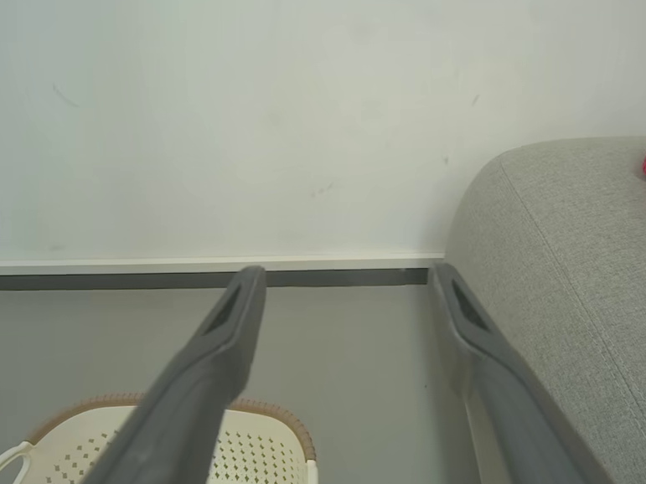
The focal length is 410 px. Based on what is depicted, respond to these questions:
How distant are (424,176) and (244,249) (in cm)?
33.5

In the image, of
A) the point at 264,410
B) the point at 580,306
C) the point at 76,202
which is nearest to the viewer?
the point at 580,306

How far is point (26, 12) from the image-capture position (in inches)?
21.95

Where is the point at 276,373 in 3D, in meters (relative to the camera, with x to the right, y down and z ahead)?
(-0.071, 0.203, 0.631)

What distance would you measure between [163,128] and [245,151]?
11.9cm

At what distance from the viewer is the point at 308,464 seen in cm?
37.3

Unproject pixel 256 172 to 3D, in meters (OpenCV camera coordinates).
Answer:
(-0.101, -0.108, 0.656)

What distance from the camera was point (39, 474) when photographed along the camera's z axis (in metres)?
0.423

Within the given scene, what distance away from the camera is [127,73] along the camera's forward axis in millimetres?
591

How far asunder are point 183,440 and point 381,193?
2.012ft

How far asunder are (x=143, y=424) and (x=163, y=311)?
2.421 feet

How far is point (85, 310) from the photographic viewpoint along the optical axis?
77.2 centimetres

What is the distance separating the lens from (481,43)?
0.529 meters

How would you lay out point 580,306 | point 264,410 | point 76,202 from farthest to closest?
1. point 76,202
2. point 264,410
3. point 580,306

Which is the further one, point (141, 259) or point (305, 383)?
point (141, 259)

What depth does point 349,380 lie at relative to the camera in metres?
0.609

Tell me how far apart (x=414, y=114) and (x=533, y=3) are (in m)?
0.196

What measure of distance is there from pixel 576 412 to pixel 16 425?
0.712 meters

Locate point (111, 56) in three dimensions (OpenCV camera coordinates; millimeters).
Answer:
(-280, -247, 580)

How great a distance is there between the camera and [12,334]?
73.5 cm

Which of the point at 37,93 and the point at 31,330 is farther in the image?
the point at 31,330

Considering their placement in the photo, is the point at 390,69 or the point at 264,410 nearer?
the point at 264,410

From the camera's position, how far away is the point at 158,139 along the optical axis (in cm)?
64.0
